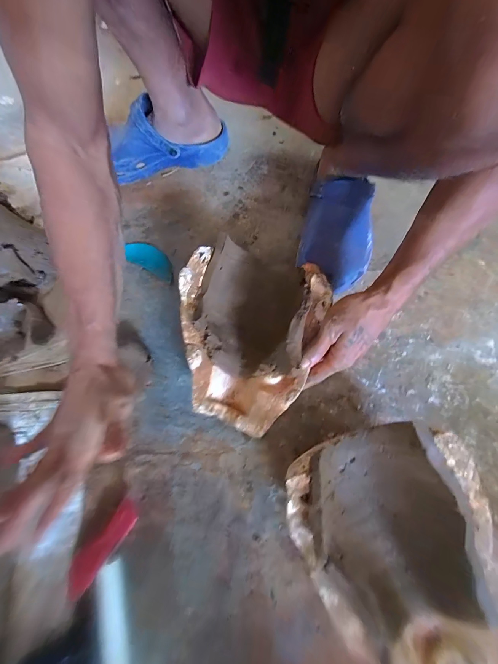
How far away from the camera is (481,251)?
477 millimetres

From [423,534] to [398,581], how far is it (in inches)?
2.25

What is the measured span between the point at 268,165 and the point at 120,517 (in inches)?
24.64

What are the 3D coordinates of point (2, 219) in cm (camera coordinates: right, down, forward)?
(-35.3, -16.1, 41.1)

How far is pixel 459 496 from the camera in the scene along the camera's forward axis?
0.923 feet

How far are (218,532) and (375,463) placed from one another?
21.6cm

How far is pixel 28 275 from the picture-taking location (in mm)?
453

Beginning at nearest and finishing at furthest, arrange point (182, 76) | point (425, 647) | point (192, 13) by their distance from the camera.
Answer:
point (425, 647) → point (192, 13) → point (182, 76)

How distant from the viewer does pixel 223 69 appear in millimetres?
385

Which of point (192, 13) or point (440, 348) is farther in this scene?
point (440, 348)

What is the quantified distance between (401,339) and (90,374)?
0.427 metres

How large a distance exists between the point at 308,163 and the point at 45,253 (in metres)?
0.489

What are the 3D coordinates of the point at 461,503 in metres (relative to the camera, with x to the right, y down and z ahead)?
(0.207, 0.167, 0.280)

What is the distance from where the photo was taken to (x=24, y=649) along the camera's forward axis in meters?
0.322

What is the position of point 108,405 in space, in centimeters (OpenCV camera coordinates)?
(-14.0, 7.3, 28.5)

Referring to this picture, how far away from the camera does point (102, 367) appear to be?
1.025 feet

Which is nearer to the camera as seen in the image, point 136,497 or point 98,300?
point 98,300

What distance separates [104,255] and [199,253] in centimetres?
11.9

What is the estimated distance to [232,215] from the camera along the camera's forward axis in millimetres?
524

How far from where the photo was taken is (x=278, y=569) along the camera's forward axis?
35.0 centimetres

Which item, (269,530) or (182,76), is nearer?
(269,530)

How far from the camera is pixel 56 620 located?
33.6 cm

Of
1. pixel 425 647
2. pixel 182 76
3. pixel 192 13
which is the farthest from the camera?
pixel 182 76
